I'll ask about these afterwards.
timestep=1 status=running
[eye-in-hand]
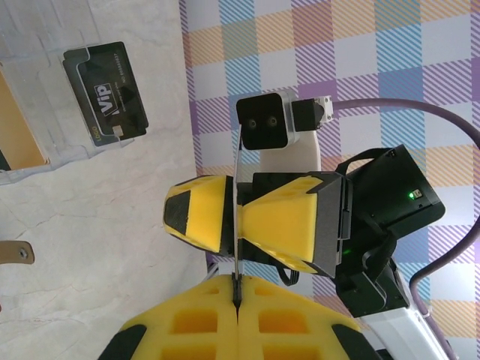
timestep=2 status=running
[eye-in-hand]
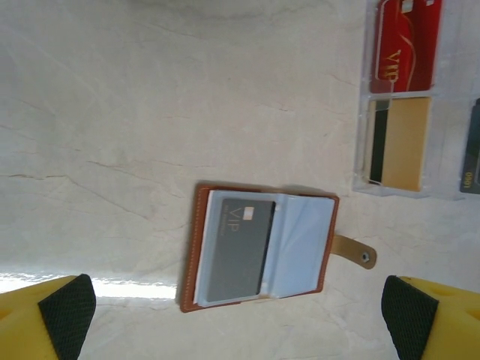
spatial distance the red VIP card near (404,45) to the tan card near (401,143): 9.1 cm
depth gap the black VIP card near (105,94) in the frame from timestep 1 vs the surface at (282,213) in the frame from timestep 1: 14.8 cm
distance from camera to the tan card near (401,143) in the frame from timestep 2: 28.5 cm
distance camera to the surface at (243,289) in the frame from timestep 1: 7.8 cm
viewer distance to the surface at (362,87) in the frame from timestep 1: 67.0 cm
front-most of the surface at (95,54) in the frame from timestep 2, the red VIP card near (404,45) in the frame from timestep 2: The surface at (95,54) in the frame from timestep 2
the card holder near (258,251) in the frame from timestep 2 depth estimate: 25.5 cm
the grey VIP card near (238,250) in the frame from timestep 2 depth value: 24.3 cm
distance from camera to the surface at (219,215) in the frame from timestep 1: 21.3 cm
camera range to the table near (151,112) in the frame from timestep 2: 20.0 cm
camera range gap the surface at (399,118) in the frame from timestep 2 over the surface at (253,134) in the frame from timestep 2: 3.9 cm
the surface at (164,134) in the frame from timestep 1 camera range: 58.1 cm
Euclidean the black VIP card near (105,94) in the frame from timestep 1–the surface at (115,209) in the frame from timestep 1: 19.6 cm
